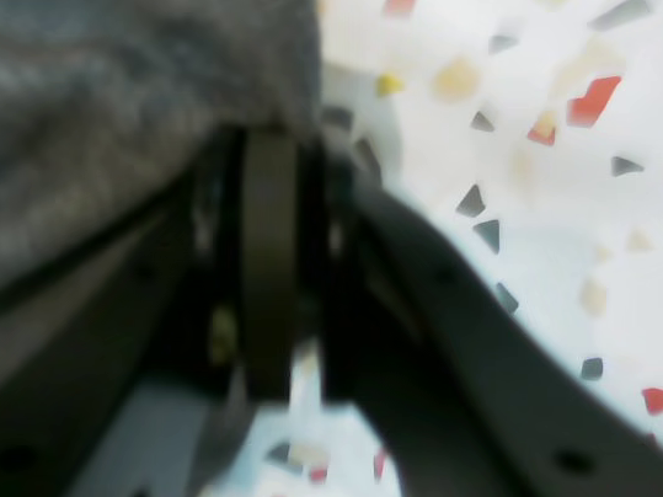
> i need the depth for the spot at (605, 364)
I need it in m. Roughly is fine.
0.19 meters.
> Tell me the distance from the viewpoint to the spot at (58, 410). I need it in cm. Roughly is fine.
6 centimeters.
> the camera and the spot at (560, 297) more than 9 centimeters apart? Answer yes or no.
Yes.
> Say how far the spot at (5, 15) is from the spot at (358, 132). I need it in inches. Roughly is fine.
4 inches.
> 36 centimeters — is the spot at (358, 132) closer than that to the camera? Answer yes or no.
Yes.
